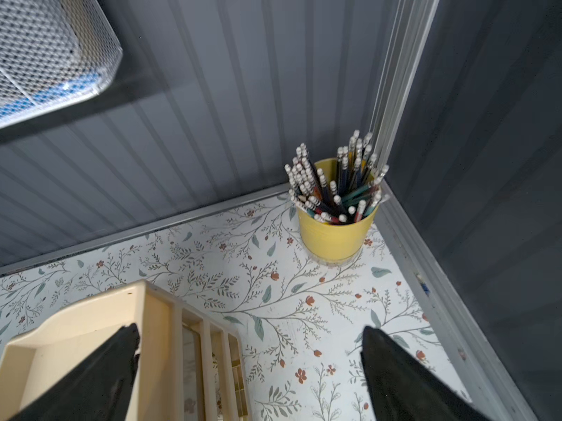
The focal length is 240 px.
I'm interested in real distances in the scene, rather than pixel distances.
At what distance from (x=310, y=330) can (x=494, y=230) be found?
0.286 metres

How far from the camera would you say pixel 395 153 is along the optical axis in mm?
514

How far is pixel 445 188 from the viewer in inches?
16.06

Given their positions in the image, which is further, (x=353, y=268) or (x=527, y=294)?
(x=353, y=268)

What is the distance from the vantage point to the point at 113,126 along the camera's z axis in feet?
1.223

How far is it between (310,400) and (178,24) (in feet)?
1.721

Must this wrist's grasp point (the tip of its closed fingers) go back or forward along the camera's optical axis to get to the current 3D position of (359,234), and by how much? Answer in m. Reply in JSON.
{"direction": "forward", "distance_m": 0.253}

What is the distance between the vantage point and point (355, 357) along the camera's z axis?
0.379m

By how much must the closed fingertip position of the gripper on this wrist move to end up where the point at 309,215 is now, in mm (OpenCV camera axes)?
(48, -43, 237)

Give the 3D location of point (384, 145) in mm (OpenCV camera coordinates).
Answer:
(214, -128, 528)

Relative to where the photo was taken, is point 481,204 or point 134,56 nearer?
point 134,56

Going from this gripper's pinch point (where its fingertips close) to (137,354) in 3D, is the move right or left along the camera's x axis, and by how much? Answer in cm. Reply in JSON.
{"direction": "left", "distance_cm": 4.5}

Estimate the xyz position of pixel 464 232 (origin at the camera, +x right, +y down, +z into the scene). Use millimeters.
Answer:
(274, 31, 395)

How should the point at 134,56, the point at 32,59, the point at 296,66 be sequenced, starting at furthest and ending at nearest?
1. the point at 296,66
2. the point at 134,56
3. the point at 32,59

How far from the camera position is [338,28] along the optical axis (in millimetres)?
363

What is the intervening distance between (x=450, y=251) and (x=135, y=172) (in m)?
0.599

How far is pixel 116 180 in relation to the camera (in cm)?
45.7

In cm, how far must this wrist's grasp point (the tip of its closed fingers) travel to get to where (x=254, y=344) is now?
34.5

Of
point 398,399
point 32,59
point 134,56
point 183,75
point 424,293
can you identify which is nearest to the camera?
point 398,399

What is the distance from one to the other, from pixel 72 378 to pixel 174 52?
0.378 meters

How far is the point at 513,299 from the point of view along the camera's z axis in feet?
1.137

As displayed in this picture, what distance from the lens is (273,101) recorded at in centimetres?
42.3

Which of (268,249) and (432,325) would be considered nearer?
(432,325)

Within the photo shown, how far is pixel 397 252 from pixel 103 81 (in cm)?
49.5

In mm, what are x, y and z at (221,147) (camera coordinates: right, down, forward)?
(-123, -120, 466)

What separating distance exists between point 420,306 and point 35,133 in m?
0.684

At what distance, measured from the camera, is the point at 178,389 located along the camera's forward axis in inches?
6.84
